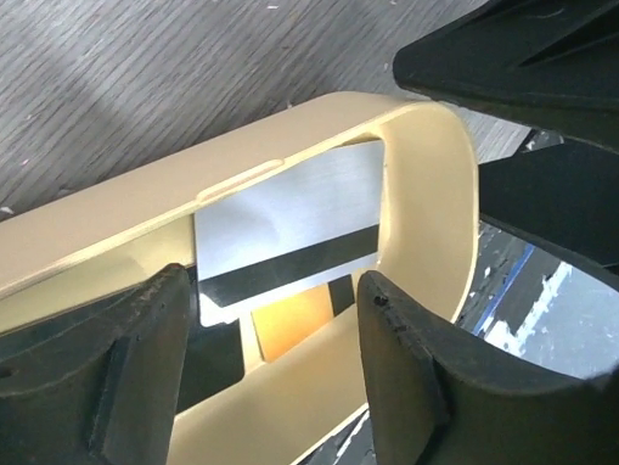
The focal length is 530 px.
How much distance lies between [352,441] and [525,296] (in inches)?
6.07

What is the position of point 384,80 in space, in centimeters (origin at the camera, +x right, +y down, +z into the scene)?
(3.0, -6.0, 20.8)

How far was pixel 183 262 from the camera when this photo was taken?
0.541 feet

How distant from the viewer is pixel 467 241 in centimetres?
20.1

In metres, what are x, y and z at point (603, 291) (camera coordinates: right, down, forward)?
(0.239, 0.048, 0.442)

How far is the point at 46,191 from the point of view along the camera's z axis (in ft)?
0.45

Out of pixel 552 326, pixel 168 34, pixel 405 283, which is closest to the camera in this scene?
pixel 168 34

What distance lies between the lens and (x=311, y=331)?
21.2cm

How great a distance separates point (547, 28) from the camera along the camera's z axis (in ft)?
0.44

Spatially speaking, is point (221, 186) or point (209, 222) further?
point (209, 222)

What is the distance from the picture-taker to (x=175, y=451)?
179 millimetres

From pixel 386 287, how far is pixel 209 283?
7.2 cm

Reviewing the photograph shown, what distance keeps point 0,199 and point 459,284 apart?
0.16 m

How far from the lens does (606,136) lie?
0.12 metres

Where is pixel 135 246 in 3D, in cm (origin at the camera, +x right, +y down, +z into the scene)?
(-5.1, 0.4, 15.2)

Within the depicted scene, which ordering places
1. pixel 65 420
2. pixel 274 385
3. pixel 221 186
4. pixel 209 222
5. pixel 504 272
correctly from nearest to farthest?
pixel 65 420
pixel 221 186
pixel 209 222
pixel 274 385
pixel 504 272

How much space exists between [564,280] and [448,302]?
0.21 metres

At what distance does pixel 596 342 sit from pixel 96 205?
0.46m

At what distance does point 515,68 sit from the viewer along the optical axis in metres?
0.13

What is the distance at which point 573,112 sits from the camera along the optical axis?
0.12m

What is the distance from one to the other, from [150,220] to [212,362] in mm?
88

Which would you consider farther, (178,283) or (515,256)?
(515,256)

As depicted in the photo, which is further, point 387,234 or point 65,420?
point 387,234
